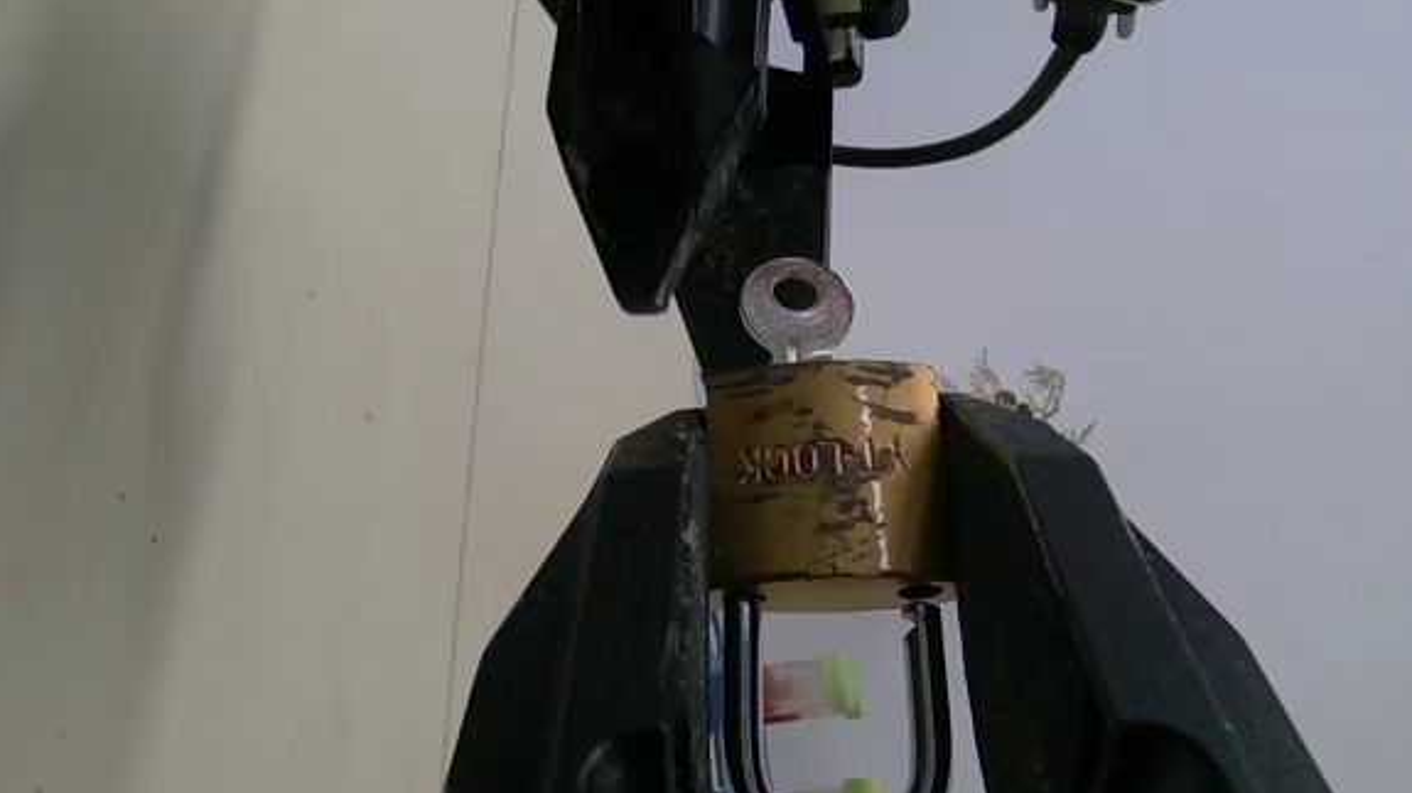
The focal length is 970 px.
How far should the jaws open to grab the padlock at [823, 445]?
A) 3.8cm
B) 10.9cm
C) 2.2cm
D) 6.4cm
C
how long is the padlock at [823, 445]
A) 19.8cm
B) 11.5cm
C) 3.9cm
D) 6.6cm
C
